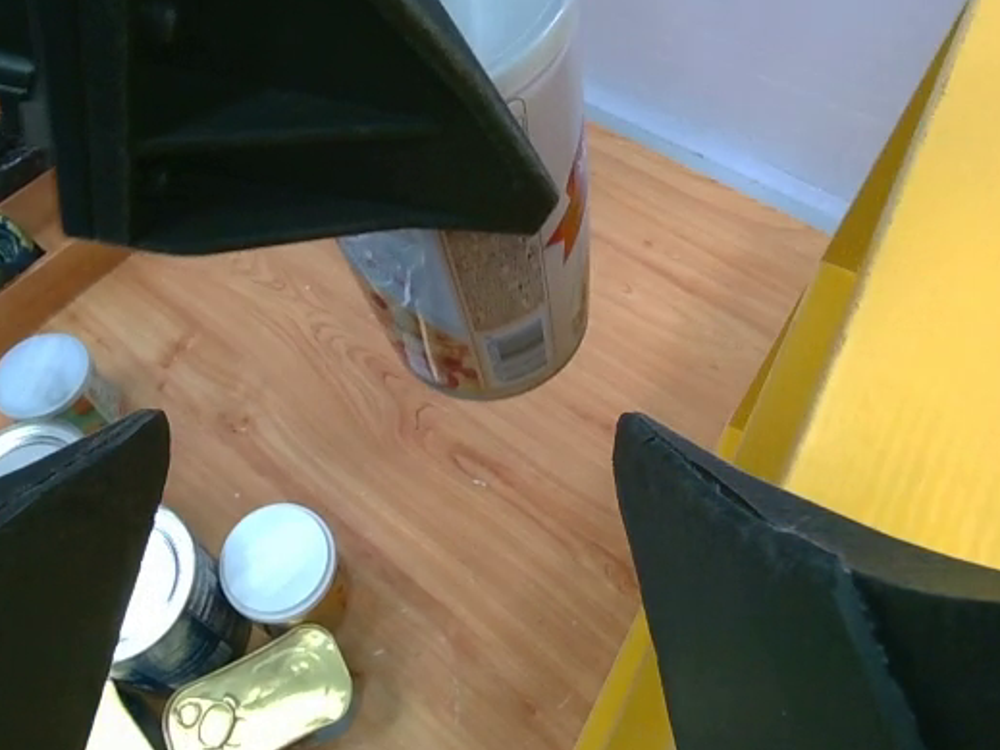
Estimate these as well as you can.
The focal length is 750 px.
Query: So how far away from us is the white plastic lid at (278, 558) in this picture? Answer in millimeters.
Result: ~422 mm
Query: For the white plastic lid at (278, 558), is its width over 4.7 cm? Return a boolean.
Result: True
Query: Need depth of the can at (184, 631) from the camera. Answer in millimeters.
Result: ~388 mm
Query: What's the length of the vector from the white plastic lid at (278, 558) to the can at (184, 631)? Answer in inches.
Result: ~2.4 in
